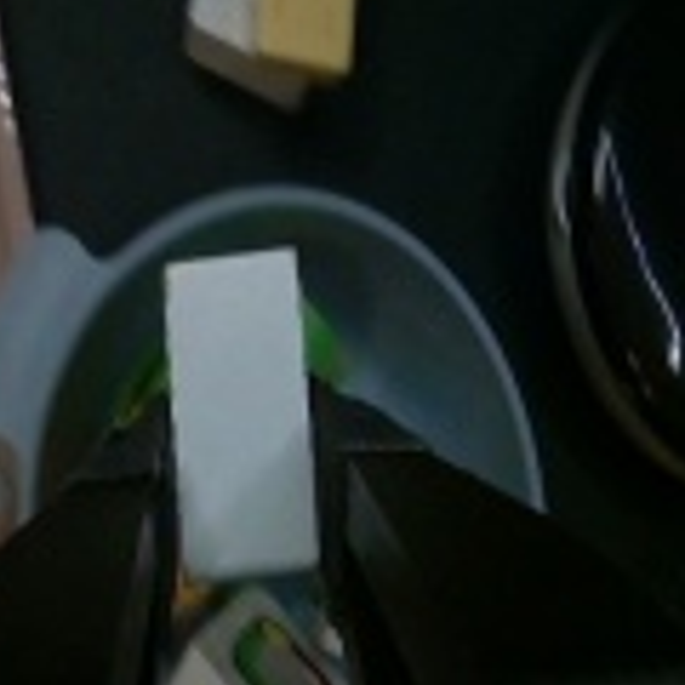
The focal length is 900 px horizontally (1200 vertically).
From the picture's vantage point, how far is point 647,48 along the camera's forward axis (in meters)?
0.256

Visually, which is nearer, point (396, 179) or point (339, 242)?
point (339, 242)

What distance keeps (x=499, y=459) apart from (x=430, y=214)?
7.3 cm

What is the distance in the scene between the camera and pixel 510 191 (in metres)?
0.287

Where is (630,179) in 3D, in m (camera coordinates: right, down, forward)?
(0.075, -0.032, 0.251)

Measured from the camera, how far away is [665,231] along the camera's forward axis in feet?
0.822

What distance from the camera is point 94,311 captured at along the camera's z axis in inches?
8.07

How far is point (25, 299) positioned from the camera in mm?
201

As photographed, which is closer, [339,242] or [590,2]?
[339,242]

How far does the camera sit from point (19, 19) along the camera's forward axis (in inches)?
10.48

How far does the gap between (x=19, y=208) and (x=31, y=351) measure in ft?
0.206

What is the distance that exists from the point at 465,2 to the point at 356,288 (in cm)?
9.3

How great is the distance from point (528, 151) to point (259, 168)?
8.4 cm

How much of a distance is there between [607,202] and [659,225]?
14 millimetres

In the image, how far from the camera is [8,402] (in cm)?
19.9

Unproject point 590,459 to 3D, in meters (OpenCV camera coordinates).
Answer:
(0.072, 0.026, 0.282)

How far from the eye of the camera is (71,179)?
0.863ft

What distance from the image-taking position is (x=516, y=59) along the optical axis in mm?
293

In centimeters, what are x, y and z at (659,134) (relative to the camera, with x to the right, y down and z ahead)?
(8.3, -4.1, 25.3)

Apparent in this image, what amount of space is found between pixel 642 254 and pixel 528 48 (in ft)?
0.234
